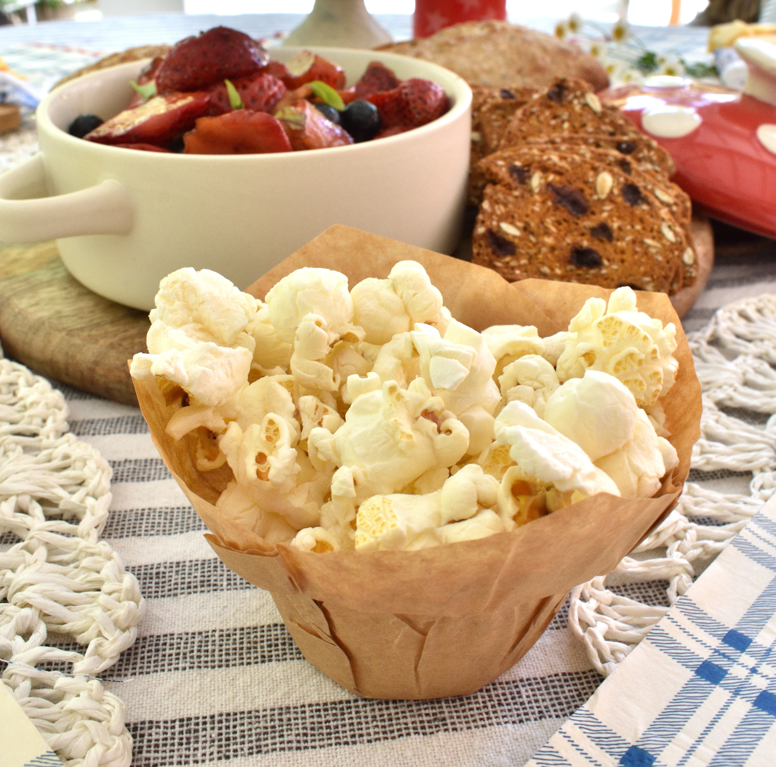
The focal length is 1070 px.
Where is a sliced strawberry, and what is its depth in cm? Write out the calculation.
Location: (154, 120)
Endpoints: (87, 140), (208, 103)
Span in the image = sqrt((208 - 87)^2 + (140 - 103)^2) = 127 px
Actual span ≈ 4.3 cm
Depth = focal length * actual span / span in the image = 1070 * 4.3 / 127 = 36.2 cm
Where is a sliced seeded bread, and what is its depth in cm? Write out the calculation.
Location: (575, 223)
Endpoints: (483, 200), (690, 253)
Span in the image = sqrt((690 - 483)^2 + (253 - 200)^2) = 214 px
Actual span ≈ 7.8 cm
Depth = focal length * actual span / span in the image = 1070 * 7.8 / 214 = 39.0 cm
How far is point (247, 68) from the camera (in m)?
0.378
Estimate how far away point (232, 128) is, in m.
0.348
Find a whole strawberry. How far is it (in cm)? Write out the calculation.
Location: (209, 60)
Endpoints: (156, 75), (261, 46)
Span in the image = sqrt((261 - 156)^2 + (75 - 46)^2) = 109 px
Actual span ≈ 3.8 cm
Depth = focal length * actual span / span in the image = 1070 * 3.8 / 109 = 37.3 cm
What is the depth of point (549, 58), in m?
0.516
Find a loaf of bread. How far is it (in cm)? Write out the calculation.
Location: (504, 55)
Endpoints: (382, 47), (605, 70)
Span in the image = sqrt((605 - 382)^2 + (70 - 47)^2) = 224 px
Actual span ≈ 10.6 cm
Depth = focal length * actual span / span in the image = 1070 * 10.6 / 224 = 50.6 cm
